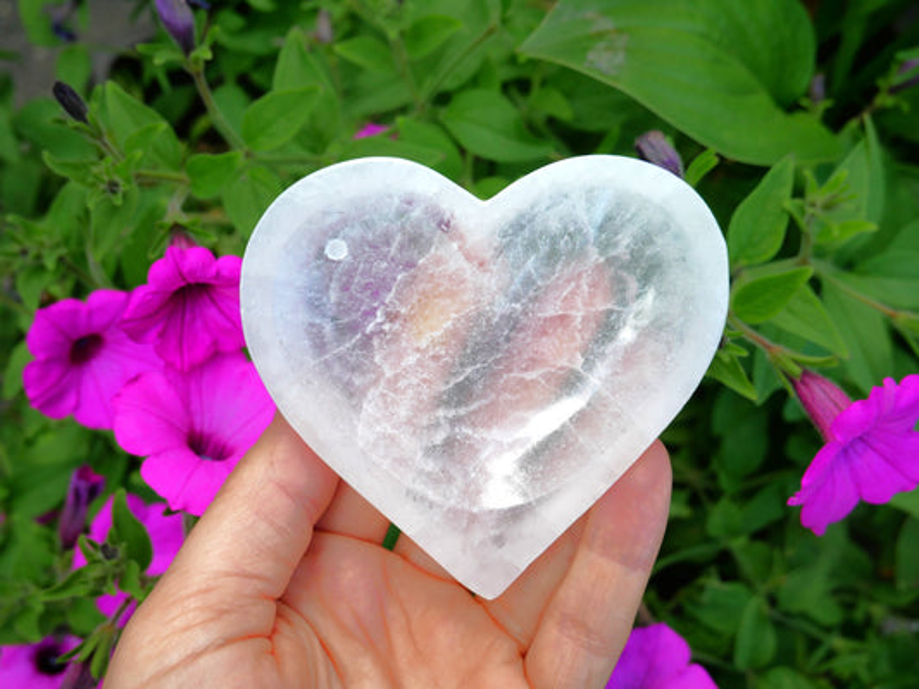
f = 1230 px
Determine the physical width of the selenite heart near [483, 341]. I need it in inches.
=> 3.7 in
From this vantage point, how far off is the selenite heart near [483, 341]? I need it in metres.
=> 0.295 m
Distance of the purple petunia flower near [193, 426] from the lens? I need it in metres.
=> 0.327 m
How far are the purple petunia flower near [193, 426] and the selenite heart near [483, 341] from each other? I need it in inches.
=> 3.4 in
